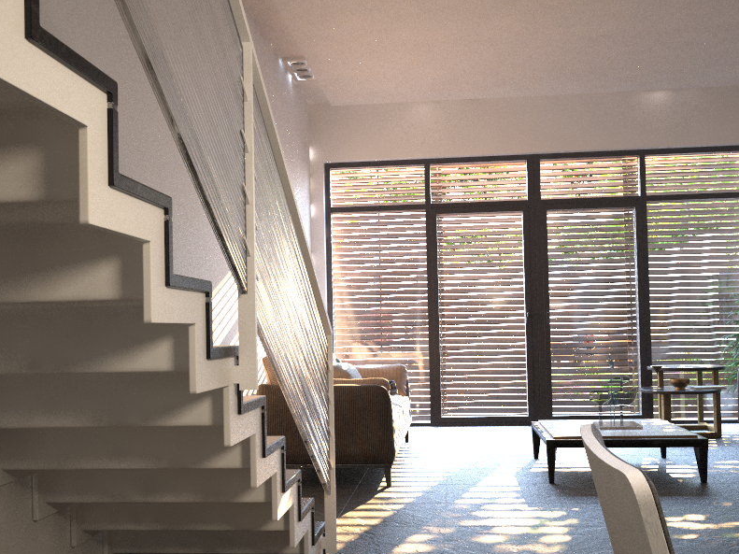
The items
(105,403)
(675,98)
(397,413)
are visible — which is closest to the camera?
(105,403)

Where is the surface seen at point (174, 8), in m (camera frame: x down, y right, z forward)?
(-0.57, -0.41, 1.77)

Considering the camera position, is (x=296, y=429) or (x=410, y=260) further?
(x=410, y=260)

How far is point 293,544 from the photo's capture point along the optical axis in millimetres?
3126

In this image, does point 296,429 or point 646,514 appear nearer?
point 646,514

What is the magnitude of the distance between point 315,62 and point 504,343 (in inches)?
143

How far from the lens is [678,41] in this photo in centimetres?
703

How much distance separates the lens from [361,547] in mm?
3972

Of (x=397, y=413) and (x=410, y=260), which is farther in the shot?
(x=410, y=260)

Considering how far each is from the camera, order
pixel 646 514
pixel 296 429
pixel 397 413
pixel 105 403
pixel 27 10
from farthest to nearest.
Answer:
pixel 397 413
pixel 296 429
pixel 105 403
pixel 27 10
pixel 646 514

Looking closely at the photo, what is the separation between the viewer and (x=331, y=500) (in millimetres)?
3737

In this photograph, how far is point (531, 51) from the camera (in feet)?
23.6

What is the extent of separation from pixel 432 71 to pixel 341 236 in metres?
2.28

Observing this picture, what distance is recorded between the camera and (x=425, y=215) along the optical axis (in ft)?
29.9

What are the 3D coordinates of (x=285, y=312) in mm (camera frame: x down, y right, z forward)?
(122, -288, 2825)

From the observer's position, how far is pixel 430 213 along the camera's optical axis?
9.04 meters

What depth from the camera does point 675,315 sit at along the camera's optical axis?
8783mm

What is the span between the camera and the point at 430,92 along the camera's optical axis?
837 cm

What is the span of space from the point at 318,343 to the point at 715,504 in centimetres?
278

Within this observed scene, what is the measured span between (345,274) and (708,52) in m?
4.20

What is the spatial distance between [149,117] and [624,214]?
604 cm

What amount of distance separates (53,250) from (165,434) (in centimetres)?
102

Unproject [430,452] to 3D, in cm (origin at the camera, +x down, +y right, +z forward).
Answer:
(150, 52, 700)
